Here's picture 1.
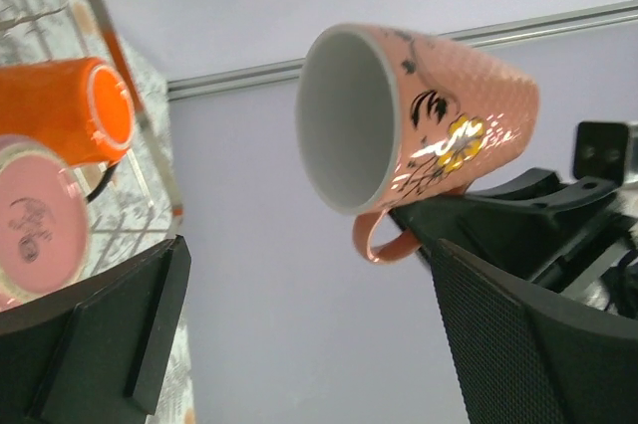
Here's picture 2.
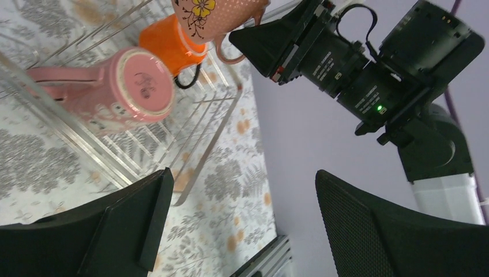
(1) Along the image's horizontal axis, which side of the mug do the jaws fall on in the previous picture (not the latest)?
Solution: Left.
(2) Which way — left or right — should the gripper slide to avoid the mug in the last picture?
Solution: Right.
